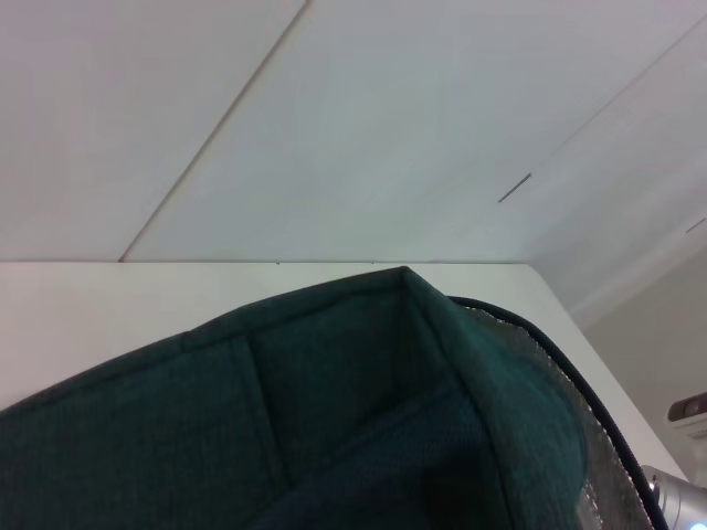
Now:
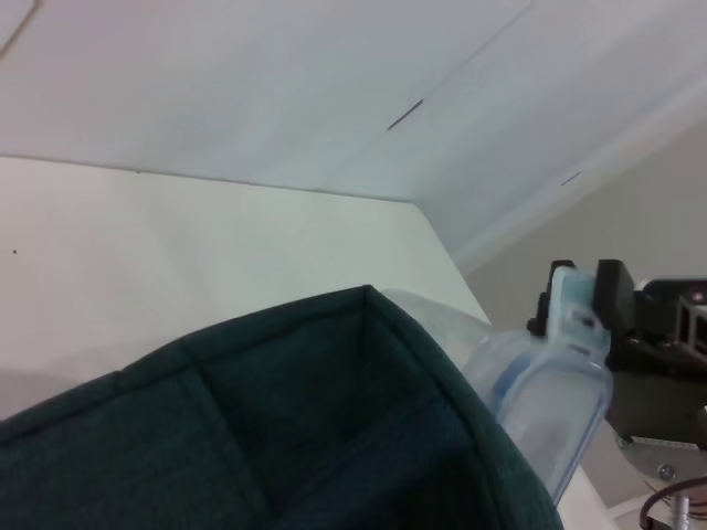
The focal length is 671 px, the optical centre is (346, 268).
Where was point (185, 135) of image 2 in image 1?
[316, 226]
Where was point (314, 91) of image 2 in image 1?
[428, 178]
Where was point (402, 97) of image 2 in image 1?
[510, 174]
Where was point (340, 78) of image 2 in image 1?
[451, 165]
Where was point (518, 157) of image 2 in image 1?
[633, 213]
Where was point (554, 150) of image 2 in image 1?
[670, 203]
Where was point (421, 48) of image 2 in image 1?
[526, 131]
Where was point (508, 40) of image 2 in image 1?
[612, 113]
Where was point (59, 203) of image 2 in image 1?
[217, 294]
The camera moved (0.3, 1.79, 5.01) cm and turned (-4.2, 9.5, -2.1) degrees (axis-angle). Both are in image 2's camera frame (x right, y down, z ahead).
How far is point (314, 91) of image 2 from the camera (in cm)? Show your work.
Match in image 1: (428, 178)
Lens distortion: small
Without the rotation = (428, 178) rotated by (4.2, -9.5, 2.1) degrees = (321, 129)
Disparity in y = 129 − 91 = 38 px
Pixels from centre = 129 − 268 = -139 px
Depth = (focal length × move down − pixels from centre × move ahead) ÷ disparity = (671 × 1.79 − (-139) × 5.01) ÷ 38 = (1201.09 − (-696.39)) ÷ 38 = 1897.48 ÷ 38 = 49.9 cm
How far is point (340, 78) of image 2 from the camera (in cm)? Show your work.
Match in image 1: (451, 165)
Lens distortion: small
Without the rotation = (451, 165) rotated by (4.2, -9.5, 2.1) degrees = (344, 117)
Disparity in y = 117 − 78 = 39 px
Pixels from centre = 117 − 268 = -151 px
Depth = (focal length × move down − pixels from centre × move ahead) ÷ disparity = (671 × 1.79 − (-151) × 5.01) ÷ 39 = (1201.09 − (-756.51)) ÷ 39 = 1957.6 ÷ 39 = 50.2 cm
